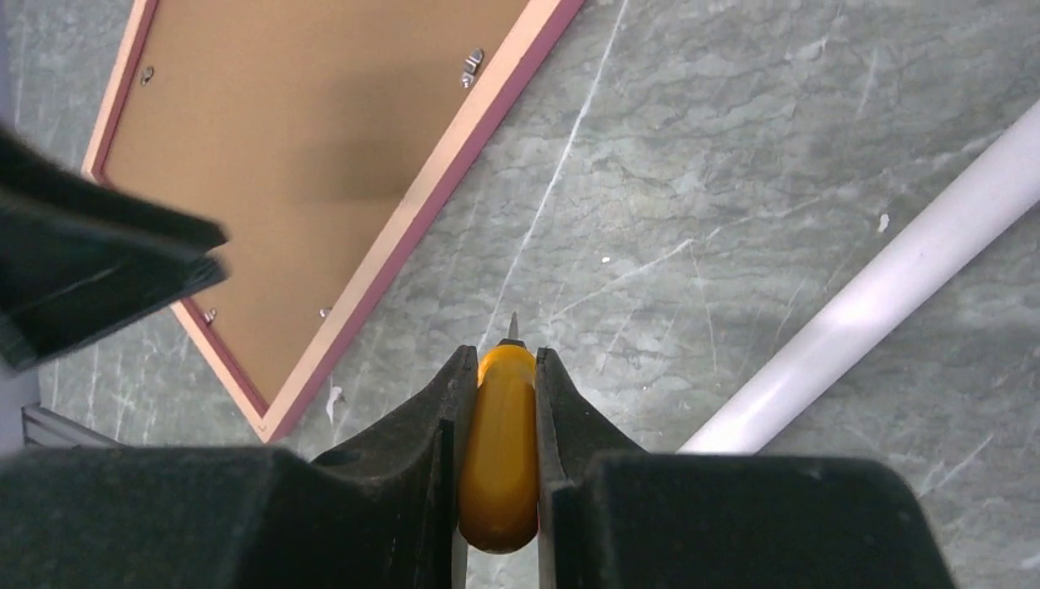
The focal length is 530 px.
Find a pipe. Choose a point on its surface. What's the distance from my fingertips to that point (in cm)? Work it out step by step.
Where the fingertips would meet: at (509, 359), depth ≈ 14.9 cm
Pipe: at (884, 295), depth ≈ 21.4 cm
Forward = object depth - fingertip depth = 21.4 - 14.9 = 6.5 cm
Right of the fingertips ≈ 15.0 cm
Down from the fingertips ≈ -1.7 cm
Total distance = sqrt(forward^2 + right^2 + down^2) = sqrt(6.5^2 + 15.0^2 + (-1.7)^2) = 16.4 cm
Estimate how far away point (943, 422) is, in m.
0.230
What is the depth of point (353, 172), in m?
0.360
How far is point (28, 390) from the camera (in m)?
0.665
